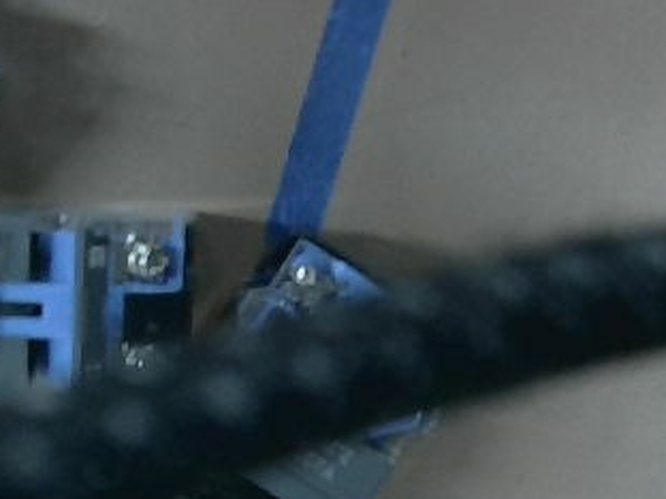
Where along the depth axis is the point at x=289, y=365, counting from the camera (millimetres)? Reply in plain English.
The depth is 164 mm.
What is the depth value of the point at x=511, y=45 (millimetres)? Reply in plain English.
About 190 mm.
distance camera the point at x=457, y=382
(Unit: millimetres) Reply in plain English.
188 mm.
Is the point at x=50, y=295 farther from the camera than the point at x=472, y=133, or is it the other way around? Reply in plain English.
It's the point at x=472, y=133.
